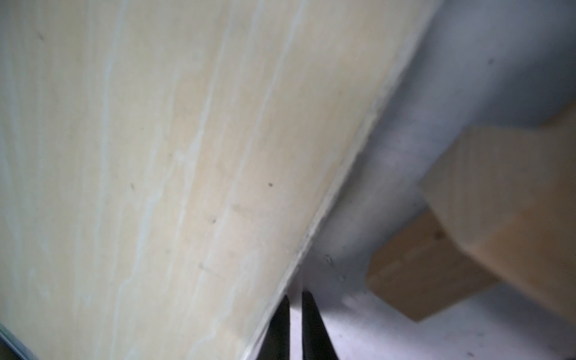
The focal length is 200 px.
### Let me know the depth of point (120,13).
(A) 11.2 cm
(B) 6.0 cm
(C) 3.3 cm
B

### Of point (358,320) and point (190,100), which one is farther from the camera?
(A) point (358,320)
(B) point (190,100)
A

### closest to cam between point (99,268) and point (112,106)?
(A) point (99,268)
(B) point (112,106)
B

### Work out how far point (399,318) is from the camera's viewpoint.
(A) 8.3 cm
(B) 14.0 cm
A

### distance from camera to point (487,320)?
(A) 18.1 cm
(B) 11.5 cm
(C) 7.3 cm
C

